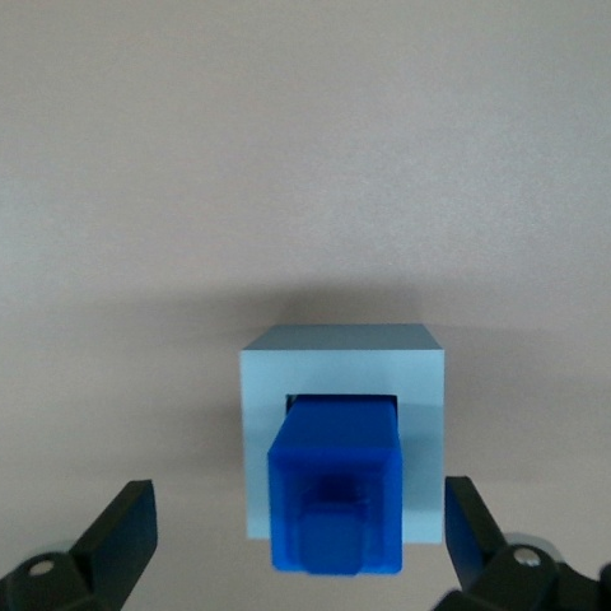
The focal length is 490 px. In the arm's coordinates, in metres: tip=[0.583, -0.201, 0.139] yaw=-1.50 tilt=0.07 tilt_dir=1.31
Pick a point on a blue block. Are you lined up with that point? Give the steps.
Blue block: pixel (334, 457)
Going straight down, the gripper lands at: (308, 461)
Gap right in the picture ≈ 0.009 m
Gap up in the picture ≈ 0.001 m
Picture right, in the arm's axes = (cos(yaw), sin(yaw)) = (cos(-1.50), sin(-1.50)) = (0.071, -0.997)
Picture up, in the arm's axes = (-sin(yaw), cos(yaw)) = (0.997, 0.071)
Move = gap right * picture right + gap up * picture up = 0.009 * (0.071, -0.997) + 0.001 * (0.997, 0.071) = (0.002, -0.009) m
New position = tip + move = (0.583, -0.201) + (0.002, -0.009) = (0.585, -0.210) m
Distance to move = sqrt(0.002^2 + (-0.009)^2) = 0.009 m
Lined up (within 0.02 m)? 0.009 < 0.02, so yes
